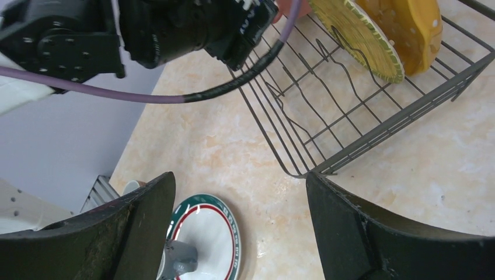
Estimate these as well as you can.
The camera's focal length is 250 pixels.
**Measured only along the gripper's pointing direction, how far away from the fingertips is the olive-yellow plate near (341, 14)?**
~8.8 inches

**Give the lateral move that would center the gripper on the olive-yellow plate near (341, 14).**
4.5 inches right

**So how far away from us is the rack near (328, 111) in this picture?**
~16.3 inches

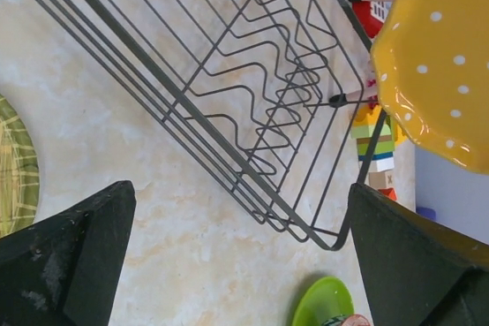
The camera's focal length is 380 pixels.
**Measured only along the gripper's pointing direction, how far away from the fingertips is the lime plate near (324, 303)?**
~3.6 inches

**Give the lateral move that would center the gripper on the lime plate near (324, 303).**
4.7 inches right

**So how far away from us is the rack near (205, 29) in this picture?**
~16.6 inches

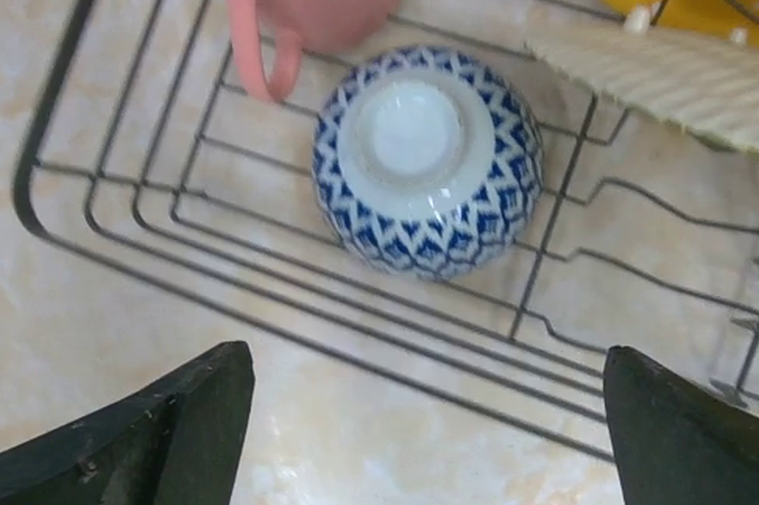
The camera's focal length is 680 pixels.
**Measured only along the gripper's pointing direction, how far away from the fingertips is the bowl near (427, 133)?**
~5.9 inches

